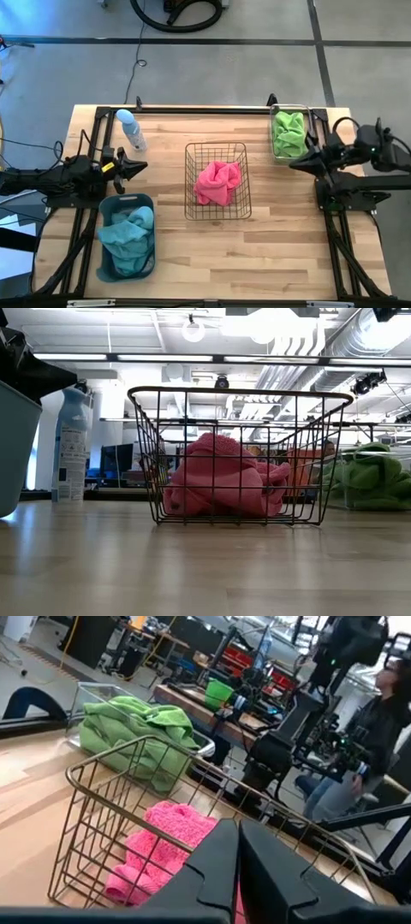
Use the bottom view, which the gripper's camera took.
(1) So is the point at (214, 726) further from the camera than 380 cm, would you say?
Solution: No
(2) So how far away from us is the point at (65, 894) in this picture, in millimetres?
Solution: 325 mm
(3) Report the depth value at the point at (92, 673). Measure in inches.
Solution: 202.8 in
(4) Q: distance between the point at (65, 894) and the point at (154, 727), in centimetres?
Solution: 33.1 cm
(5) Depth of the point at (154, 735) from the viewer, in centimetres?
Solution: 58.2 cm
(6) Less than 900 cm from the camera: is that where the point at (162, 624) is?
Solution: Yes
